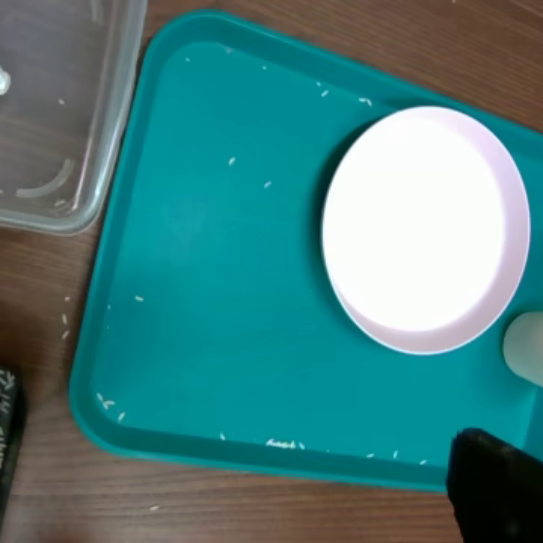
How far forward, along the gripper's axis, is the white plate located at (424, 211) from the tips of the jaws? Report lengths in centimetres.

29.4 cm or so.

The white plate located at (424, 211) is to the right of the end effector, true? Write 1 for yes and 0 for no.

1

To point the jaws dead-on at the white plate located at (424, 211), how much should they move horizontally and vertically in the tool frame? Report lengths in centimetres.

You'd move 16.2 cm right and 5.3 cm down.

